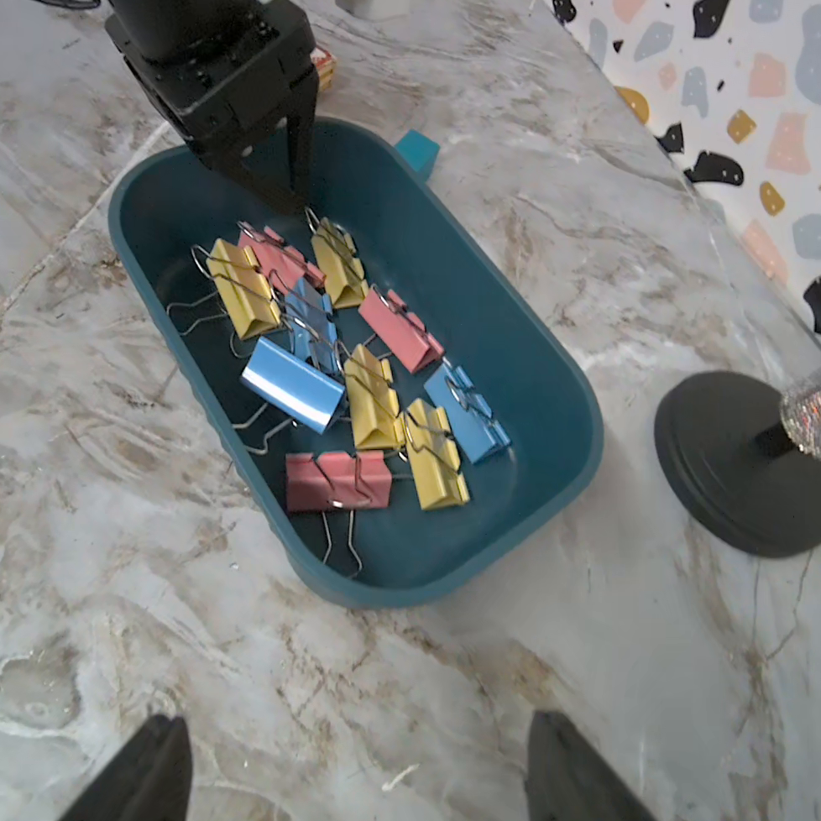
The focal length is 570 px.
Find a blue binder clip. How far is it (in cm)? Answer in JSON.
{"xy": [311, 323], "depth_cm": 32.1}
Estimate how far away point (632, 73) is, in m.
0.540
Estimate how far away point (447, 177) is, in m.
0.425
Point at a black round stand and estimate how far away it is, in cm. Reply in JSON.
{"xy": [759, 491], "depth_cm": 32.0}
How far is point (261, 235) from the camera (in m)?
0.342
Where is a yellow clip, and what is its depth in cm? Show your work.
Position in the image: (434, 452)
Opposite edges: (420, 400), (446, 506)
Size in the image = sqrt((446 - 420)**2 + (506 - 400)**2) = 109 px
Real size ~ 5.5 cm
Depth = focal length * real size / size in the image = 570 * 5.5 / 109 = 28.8 cm
